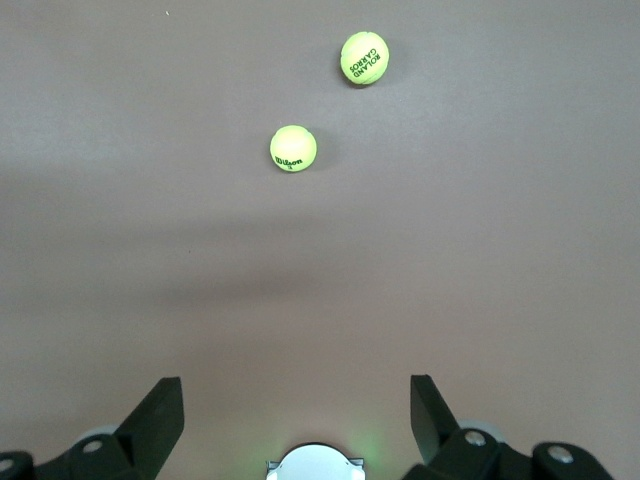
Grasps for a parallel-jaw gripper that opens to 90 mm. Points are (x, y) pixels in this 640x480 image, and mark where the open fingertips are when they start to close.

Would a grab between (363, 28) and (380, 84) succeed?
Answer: Yes

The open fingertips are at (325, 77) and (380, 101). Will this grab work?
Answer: No

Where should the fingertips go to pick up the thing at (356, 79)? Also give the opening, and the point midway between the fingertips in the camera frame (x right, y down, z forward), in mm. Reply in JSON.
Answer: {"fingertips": [[335, 48], [392, 71]], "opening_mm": 87, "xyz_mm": [59, -258, 547]}

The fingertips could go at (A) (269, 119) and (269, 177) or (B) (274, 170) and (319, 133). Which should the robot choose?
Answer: B

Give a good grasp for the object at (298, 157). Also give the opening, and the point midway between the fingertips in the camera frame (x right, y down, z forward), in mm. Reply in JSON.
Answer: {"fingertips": [[293, 177], [294, 119]], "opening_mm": 85, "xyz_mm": [-42, -138, 579]}

